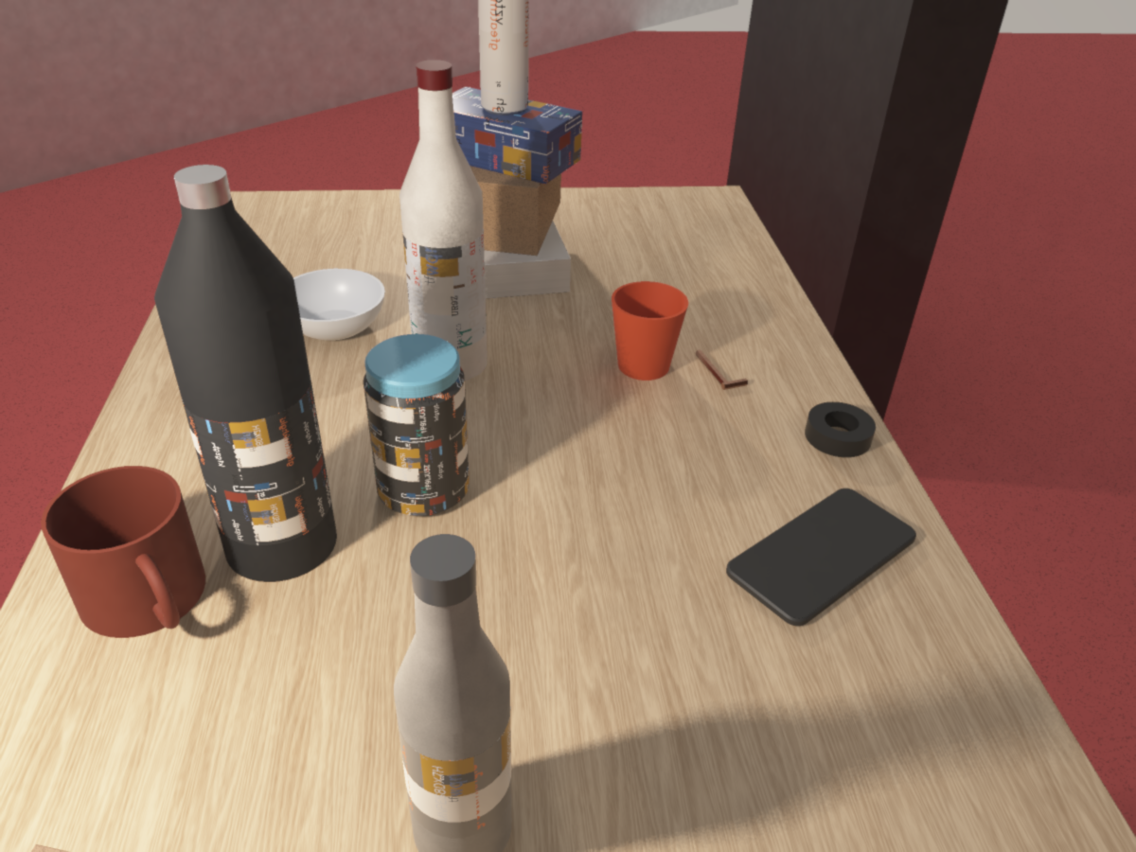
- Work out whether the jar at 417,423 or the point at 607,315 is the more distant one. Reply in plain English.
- The point at 607,315 is further away.
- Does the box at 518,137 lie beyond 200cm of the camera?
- No
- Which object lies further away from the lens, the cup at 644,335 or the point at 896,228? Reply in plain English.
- It's the point at 896,228.
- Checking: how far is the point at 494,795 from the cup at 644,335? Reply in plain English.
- I'd say 50.8cm.
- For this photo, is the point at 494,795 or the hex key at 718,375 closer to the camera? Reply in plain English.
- The point at 494,795, I think.
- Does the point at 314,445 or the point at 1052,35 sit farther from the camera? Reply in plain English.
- The point at 1052,35, I'd say.
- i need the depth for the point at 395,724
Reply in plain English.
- About 61.7cm from the camera.
